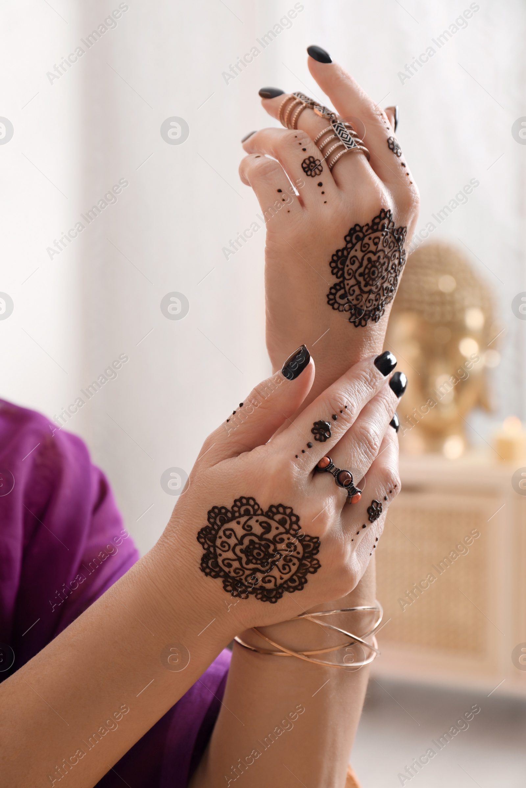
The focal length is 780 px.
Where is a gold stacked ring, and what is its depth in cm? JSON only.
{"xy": [333, 129], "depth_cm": 38.1}
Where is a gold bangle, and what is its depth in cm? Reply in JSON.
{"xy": [324, 651], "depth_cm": 38.9}
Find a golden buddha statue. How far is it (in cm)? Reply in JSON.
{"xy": [441, 348], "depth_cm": 94.7}
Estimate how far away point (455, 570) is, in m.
0.900
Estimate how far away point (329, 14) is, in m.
1.048
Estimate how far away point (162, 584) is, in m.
0.343
